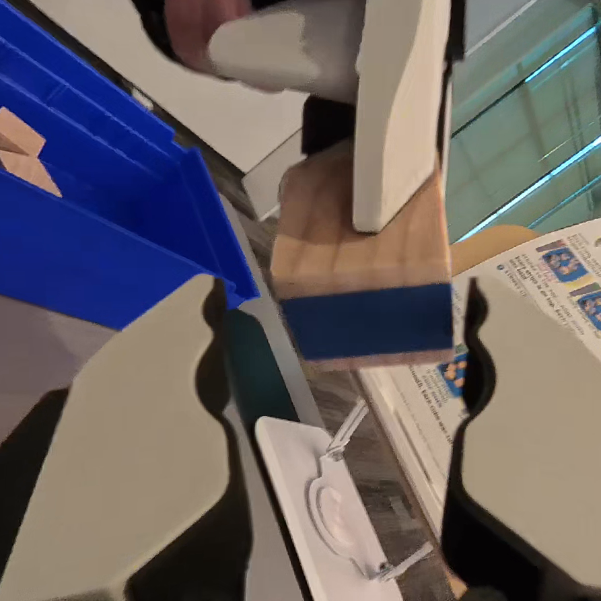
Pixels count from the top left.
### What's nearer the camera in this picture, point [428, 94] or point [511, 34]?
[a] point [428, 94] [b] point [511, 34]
[a] point [428, 94]

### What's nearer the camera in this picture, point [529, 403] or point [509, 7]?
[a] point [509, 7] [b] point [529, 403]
[b] point [529, 403]

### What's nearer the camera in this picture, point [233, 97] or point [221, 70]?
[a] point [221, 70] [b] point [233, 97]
[a] point [221, 70]

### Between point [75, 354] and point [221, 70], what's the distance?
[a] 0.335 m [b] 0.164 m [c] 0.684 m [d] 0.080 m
[a] 0.335 m

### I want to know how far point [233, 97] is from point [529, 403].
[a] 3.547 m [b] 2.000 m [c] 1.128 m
[a] 3.547 m

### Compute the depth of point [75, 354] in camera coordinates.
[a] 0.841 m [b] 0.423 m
[b] 0.423 m

